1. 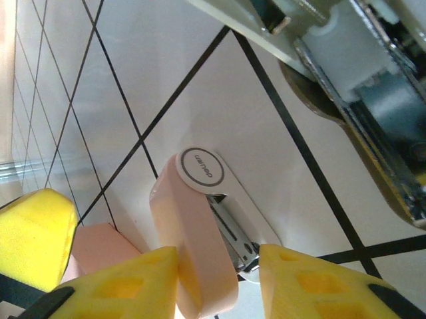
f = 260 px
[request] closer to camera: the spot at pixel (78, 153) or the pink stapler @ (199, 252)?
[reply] The pink stapler @ (199, 252).
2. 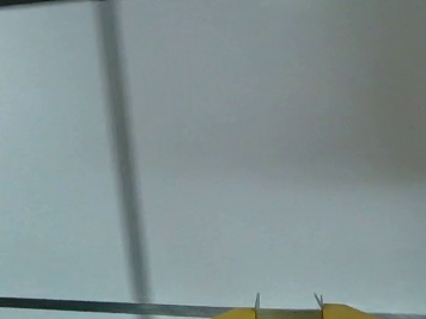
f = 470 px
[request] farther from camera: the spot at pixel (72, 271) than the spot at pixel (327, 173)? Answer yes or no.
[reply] Yes.
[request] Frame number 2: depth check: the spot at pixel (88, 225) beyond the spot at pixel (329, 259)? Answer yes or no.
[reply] Yes.
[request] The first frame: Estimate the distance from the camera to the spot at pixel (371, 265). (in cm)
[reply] 8.6 cm.
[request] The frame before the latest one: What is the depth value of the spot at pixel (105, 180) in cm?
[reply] 24.0 cm.
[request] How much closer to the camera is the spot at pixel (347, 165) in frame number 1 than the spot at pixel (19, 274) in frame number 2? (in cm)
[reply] 8.7 cm.
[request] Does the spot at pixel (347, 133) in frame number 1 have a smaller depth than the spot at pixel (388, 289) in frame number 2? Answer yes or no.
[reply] Yes.
